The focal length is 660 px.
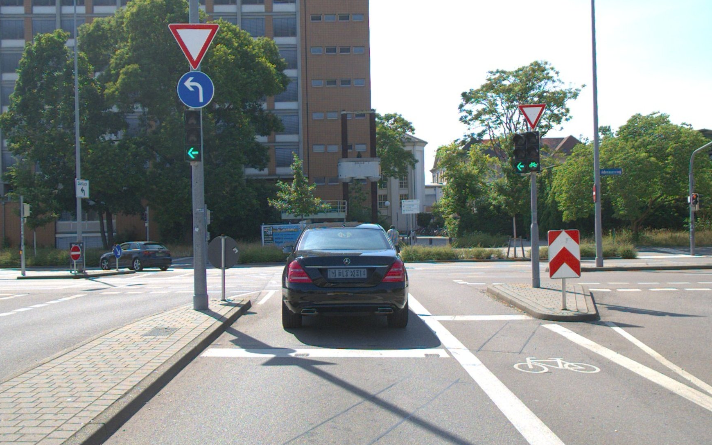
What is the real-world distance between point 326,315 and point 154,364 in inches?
110

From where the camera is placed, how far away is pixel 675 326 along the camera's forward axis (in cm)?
969

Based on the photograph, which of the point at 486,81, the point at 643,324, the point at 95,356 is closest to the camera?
the point at 95,356

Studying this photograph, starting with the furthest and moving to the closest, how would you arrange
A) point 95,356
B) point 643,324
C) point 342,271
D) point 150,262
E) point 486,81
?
point 486,81
point 150,262
point 643,324
point 342,271
point 95,356

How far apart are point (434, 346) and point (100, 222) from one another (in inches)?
1967

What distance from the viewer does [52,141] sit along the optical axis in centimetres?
4687

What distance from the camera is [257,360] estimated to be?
7342mm

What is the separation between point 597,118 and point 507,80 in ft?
150

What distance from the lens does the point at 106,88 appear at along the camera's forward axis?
4696 centimetres

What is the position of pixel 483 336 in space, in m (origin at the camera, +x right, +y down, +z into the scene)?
(1.71, 1.46, 8.89)

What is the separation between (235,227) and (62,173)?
14.2m

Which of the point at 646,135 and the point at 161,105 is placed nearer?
the point at 646,135

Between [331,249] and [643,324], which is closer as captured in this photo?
[331,249]

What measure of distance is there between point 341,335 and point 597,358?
328cm

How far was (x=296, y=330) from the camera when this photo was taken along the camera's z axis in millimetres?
9493

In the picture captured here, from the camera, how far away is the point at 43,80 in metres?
47.2

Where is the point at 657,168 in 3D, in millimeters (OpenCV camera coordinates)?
(17960, -3056, 39497)

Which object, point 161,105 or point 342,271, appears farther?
point 161,105

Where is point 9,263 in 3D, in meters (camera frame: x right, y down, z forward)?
(-22.99, 2.56, 43.71)

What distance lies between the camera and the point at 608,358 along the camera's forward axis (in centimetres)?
747

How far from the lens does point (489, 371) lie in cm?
677

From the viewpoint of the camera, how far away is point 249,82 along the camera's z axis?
51087mm

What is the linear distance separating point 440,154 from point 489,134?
8.75 m
